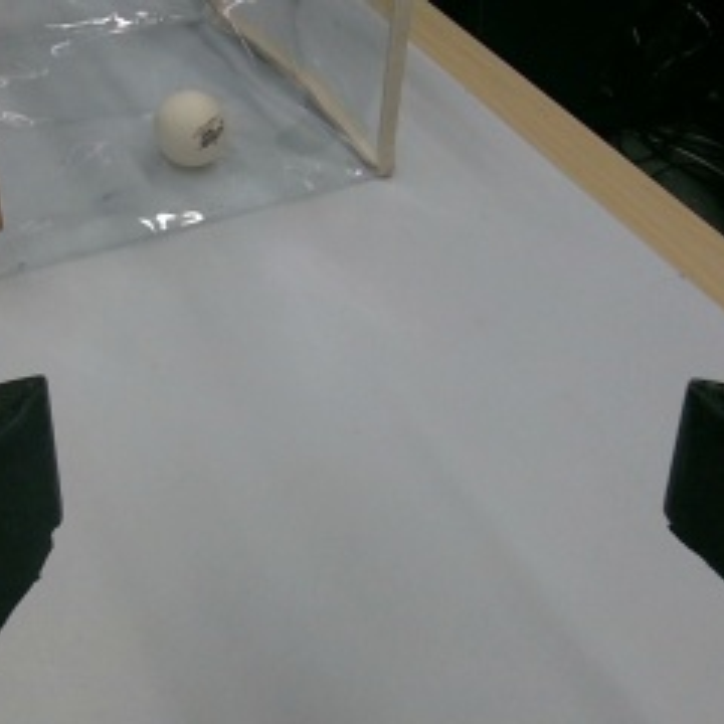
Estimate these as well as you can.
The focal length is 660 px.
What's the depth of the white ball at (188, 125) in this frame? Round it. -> 14 in
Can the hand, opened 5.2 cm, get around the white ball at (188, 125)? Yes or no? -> yes
